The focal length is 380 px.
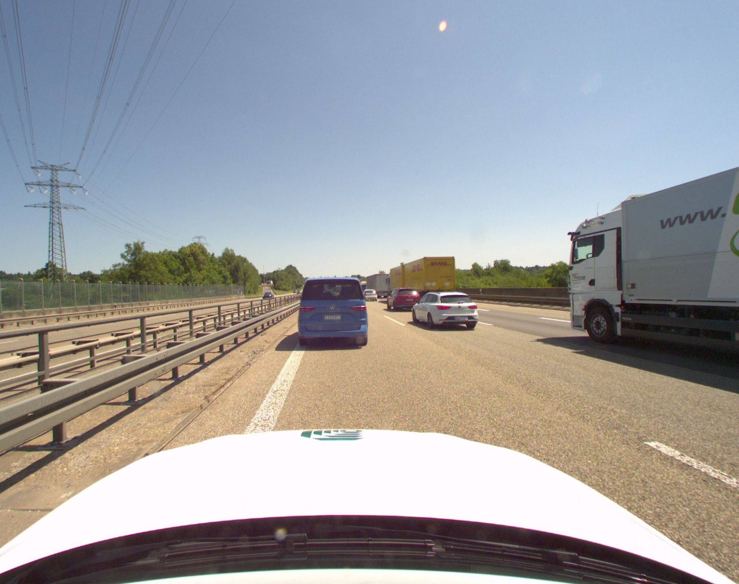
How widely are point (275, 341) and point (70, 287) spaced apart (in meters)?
33.0

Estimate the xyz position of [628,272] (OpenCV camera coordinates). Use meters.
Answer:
(6.16, -0.46, 9.91)

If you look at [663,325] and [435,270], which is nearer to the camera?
[663,325]

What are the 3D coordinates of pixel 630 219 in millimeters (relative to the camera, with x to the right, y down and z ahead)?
(6239, -1745, 9958)

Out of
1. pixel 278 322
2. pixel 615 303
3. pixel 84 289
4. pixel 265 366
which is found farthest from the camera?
pixel 84 289

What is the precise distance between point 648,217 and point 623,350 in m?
3.09

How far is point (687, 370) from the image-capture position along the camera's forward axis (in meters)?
7.40

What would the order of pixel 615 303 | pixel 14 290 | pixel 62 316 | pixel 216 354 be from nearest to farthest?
pixel 216 354, pixel 615 303, pixel 14 290, pixel 62 316

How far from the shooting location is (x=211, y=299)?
239ft

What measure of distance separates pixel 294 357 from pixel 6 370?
5011 mm

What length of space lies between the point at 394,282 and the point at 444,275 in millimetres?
13441

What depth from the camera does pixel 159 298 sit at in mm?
50122

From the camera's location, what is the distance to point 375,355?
8.78 meters

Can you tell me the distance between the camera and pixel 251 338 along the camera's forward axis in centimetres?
1109

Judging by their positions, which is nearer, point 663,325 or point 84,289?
point 663,325

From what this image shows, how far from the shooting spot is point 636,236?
9.77 metres

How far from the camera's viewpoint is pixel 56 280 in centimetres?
3026

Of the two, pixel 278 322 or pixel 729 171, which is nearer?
pixel 729 171

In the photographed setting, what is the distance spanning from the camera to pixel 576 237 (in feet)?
39.7

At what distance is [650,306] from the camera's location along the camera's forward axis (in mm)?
10533

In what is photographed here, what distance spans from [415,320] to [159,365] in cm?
1365

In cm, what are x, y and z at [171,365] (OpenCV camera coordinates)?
(-280, 102, 499)

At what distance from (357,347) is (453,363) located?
115 inches
